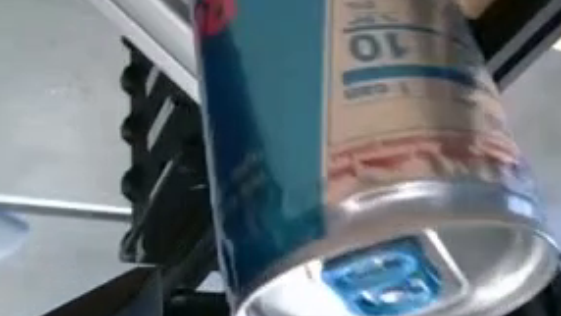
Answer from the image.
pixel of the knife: not in the image
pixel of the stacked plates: not in frame
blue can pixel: x=326, y=87
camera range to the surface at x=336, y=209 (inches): 4
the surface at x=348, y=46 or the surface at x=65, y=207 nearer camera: surface at x=348, y=46
